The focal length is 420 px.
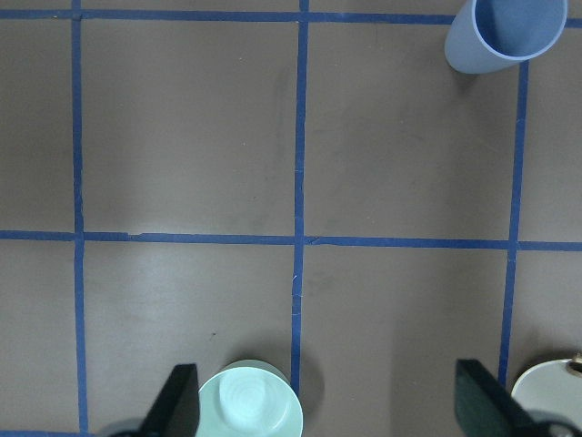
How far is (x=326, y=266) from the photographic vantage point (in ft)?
1.545

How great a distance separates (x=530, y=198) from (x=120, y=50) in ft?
1.541

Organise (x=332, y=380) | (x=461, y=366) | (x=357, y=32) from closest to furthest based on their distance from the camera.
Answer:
(x=461, y=366) < (x=357, y=32) < (x=332, y=380)

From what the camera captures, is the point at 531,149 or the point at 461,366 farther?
the point at 531,149

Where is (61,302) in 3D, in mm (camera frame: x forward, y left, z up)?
(478, 262, -95)

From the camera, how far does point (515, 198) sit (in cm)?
46.0

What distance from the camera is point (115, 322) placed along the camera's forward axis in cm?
48.0

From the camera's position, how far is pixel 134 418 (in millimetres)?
491

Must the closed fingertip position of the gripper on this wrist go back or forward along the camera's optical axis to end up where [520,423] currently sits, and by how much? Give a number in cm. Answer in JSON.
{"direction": "back", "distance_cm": 5.1}

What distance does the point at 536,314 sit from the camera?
473 mm

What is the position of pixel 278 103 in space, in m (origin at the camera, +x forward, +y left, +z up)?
(0.453, 0.015, 0.123)

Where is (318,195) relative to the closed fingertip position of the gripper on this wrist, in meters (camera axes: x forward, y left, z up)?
(0.303, -0.016, 0.083)

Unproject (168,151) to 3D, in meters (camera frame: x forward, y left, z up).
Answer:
(0.460, 0.135, 0.073)

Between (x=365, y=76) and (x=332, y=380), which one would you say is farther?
(x=332, y=380)

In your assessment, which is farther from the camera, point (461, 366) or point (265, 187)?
point (265, 187)

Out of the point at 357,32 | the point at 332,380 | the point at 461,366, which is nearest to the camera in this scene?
the point at 461,366

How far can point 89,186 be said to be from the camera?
464mm

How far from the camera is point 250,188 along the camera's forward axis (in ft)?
1.519

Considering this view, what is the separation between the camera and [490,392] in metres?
0.121

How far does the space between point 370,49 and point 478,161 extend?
0.548ft

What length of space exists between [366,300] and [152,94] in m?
0.325

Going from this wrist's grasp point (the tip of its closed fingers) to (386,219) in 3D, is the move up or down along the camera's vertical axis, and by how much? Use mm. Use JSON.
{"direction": "up", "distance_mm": 56}

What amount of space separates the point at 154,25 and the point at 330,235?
29.2cm

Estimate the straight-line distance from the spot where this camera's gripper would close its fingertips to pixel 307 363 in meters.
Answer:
0.340

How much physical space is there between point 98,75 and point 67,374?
0.339 m

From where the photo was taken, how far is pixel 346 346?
48.0 centimetres

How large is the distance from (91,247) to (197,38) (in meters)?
0.255
